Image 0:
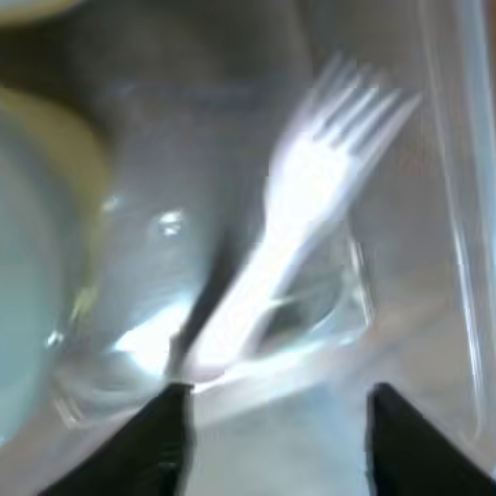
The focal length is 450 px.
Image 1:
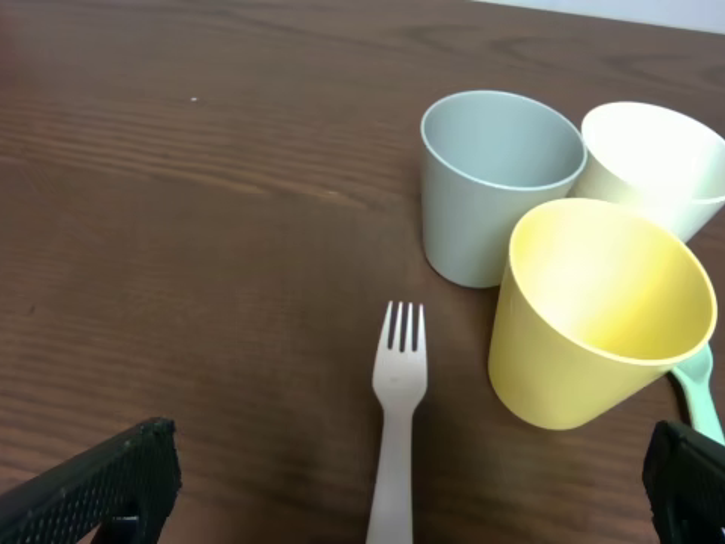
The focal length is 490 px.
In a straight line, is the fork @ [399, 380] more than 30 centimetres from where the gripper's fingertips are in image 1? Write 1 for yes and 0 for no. 0
